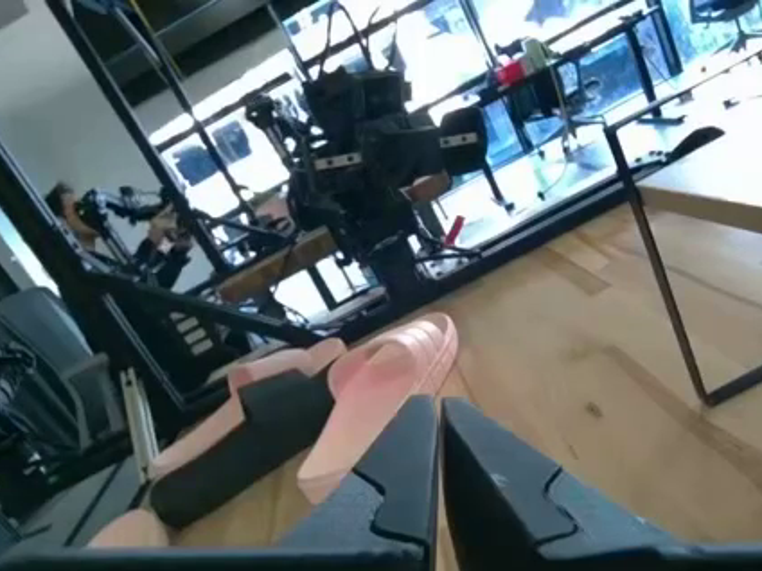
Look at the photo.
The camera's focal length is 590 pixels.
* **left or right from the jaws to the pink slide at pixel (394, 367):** left
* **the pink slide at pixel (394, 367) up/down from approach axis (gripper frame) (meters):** 0.169 down
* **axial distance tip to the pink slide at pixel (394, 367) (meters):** 0.387
